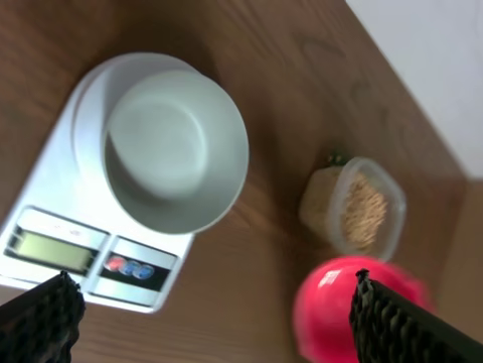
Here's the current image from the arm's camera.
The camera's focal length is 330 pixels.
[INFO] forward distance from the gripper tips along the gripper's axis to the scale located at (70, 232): 14 centimeters
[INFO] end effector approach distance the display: 13 centimeters
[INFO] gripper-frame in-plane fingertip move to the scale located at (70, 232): Left by 12 centimeters / down by 8 centimeters
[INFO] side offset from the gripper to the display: Left by 14 centimeters
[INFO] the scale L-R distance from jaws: Left by 12 centimeters
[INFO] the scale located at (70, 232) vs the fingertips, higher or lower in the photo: Higher
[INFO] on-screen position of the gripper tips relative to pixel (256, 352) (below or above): Above
